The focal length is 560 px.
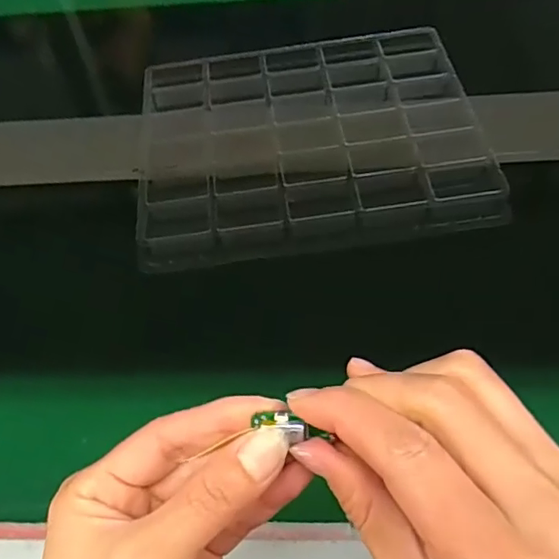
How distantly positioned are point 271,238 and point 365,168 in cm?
9.7

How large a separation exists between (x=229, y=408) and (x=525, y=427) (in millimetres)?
96

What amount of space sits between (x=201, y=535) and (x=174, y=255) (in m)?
0.29

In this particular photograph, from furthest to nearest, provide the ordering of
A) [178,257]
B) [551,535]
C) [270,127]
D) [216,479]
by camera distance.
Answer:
[270,127] → [178,257] → [216,479] → [551,535]

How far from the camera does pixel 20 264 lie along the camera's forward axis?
0.88 metres

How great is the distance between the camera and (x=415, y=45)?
0.55 meters

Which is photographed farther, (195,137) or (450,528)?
(195,137)

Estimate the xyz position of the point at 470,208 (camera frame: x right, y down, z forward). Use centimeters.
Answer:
(15.2, -5.7, 44.5)

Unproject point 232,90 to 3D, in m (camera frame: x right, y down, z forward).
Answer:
(-0.046, -0.183, 0.541)

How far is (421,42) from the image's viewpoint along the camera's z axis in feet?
1.79

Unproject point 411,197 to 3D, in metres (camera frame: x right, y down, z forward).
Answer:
(0.103, -0.065, 0.438)

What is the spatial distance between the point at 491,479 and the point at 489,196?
1.058 ft

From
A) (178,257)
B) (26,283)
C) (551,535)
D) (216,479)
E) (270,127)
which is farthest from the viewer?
(26,283)

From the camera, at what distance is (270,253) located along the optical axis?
0.46 m

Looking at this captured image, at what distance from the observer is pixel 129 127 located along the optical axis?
0.52 meters

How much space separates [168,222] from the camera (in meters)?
0.46

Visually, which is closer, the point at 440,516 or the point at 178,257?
the point at 440,516

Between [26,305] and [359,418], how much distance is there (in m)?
0.84

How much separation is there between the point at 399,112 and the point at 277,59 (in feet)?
0.46

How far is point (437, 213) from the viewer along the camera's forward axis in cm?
44.6

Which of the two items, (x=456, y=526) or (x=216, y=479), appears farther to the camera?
(x=216, y=479)

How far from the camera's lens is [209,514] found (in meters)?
0.18

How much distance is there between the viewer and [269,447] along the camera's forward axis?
0.606ft
